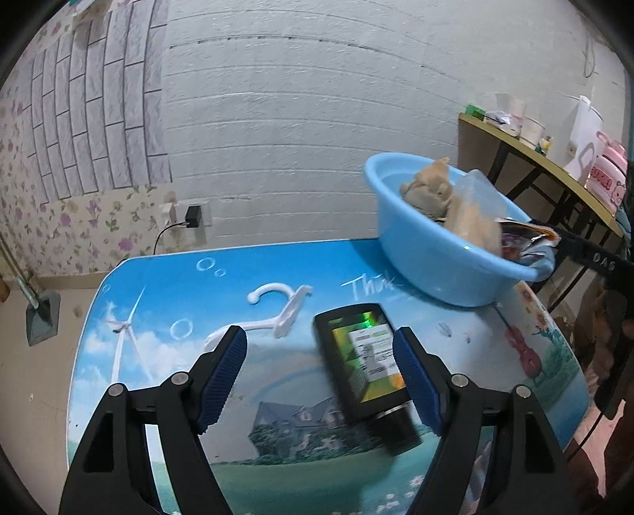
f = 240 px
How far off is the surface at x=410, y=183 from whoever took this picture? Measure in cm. Approximately 22 cm.
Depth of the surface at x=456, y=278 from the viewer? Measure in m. Roughly 0.19 m from the viewpoint.
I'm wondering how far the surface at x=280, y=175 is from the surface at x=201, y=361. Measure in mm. About 653 mm.
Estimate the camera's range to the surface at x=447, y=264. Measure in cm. The surface at x=447, y=264 sits about 18 cm away.
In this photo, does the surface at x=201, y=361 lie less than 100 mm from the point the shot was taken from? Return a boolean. true
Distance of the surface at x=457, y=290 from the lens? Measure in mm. Its depth is about 198 mm.
